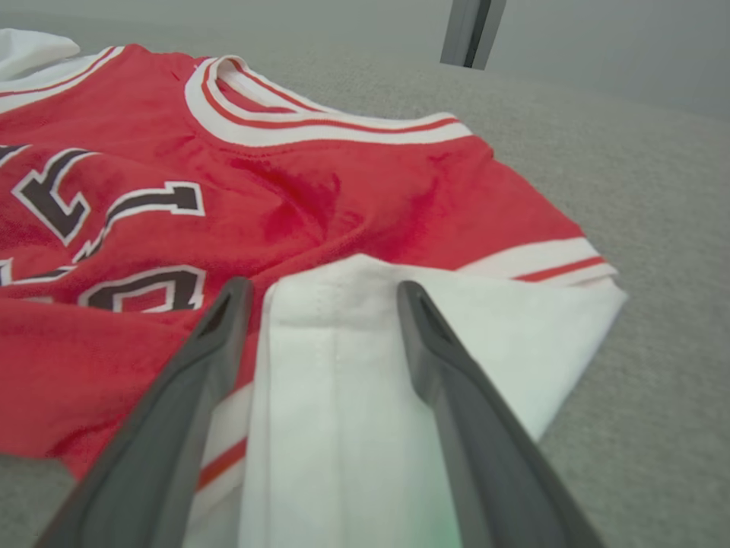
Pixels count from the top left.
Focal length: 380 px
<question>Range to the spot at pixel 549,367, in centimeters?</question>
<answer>Roughly 11.0cm</answer>
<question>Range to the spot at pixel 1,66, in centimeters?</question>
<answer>Roughly 17.6cm</answer>
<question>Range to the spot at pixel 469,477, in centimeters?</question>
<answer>Roughly 6.5cm</answer>
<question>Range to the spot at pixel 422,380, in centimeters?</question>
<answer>Roughly 8.6cm</answer>
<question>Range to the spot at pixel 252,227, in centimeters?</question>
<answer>Roughly 12.1cm</answer>
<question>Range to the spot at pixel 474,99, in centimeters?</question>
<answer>Roughly 22.8cm</answer>
